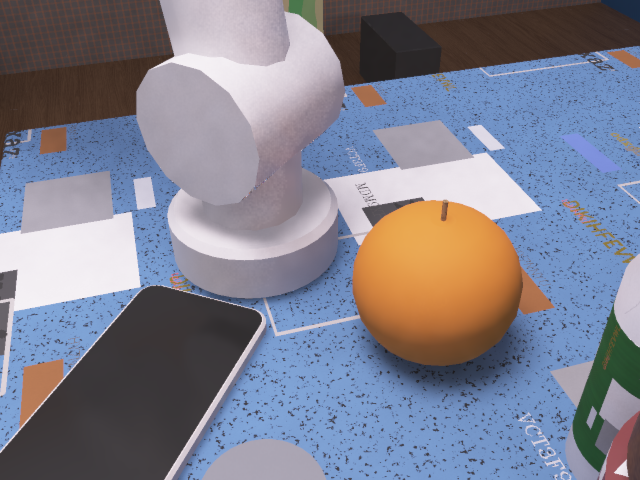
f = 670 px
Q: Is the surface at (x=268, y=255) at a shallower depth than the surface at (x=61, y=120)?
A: Yes.
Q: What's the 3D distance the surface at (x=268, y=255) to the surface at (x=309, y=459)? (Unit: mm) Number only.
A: 199
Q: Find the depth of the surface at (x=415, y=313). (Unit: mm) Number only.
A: 292
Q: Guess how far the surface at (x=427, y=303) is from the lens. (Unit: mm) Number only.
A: 289
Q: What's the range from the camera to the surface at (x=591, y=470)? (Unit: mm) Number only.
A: 272
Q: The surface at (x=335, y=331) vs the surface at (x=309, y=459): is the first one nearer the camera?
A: No.
